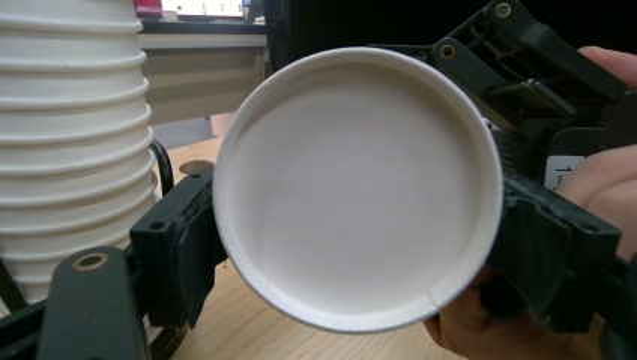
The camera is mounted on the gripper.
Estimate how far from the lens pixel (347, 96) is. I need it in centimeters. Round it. 8
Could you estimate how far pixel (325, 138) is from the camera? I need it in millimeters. 83
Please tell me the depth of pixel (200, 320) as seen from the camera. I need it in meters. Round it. 0.24
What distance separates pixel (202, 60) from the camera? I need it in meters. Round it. 1.65
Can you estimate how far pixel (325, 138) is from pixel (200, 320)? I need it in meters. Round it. 0.21
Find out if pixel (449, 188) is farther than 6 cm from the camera Yep
